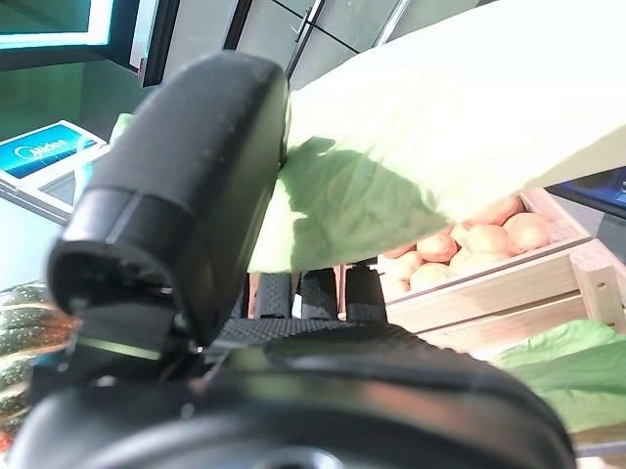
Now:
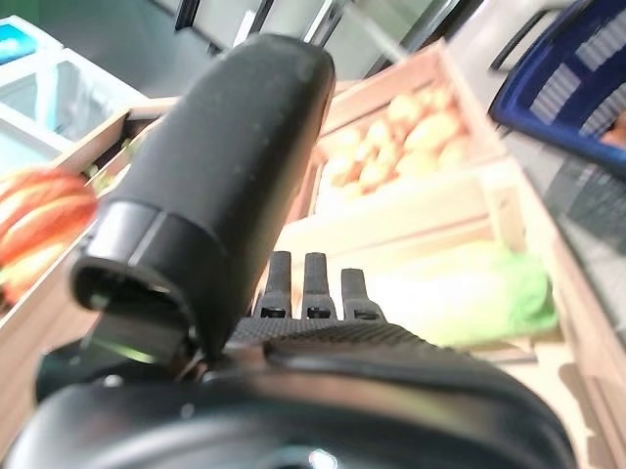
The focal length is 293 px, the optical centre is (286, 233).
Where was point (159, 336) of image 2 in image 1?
on the gripper
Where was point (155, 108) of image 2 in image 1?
hidden
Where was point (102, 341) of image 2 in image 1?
on the gripper
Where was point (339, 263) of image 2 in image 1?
hidden
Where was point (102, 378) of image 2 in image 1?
on the gripper
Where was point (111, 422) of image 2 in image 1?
on the gripper
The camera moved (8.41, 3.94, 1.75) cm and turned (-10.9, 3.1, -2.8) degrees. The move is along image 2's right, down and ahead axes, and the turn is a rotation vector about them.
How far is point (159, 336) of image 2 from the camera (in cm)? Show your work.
Match in image 1: it moves with the camera, so can't triangulate
Depth by eye: about 5.4 cm
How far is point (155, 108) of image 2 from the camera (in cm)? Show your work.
Match in image 1: hidden, so can't triangulate
Depth by eye: about 82.4 cm
